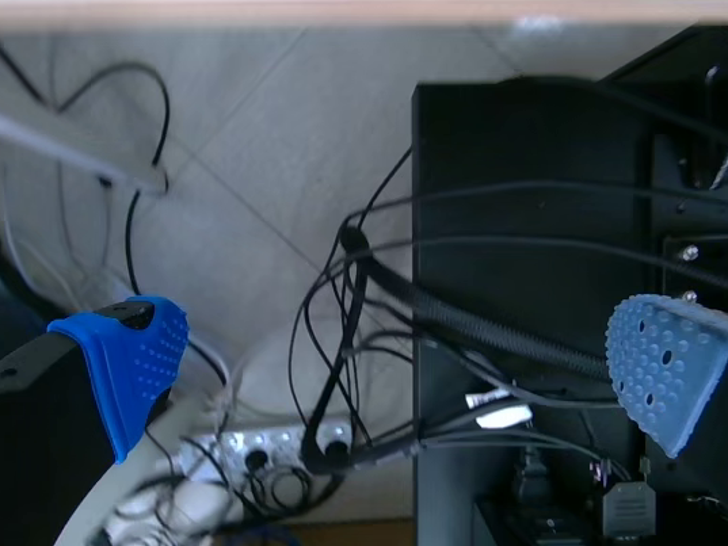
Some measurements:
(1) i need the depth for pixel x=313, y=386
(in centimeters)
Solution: 87.0 cm or so.
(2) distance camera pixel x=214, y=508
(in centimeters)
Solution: I'd say 83.7 cm.
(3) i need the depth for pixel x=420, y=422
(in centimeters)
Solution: 37.3 cm or so.
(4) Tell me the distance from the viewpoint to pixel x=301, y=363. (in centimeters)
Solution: The camera is 86.8 cm from pixel x=301, y=363.
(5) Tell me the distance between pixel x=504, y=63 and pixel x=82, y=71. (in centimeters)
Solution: Looks like 67.5 cm.
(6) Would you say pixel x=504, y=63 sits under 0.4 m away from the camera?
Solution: nope
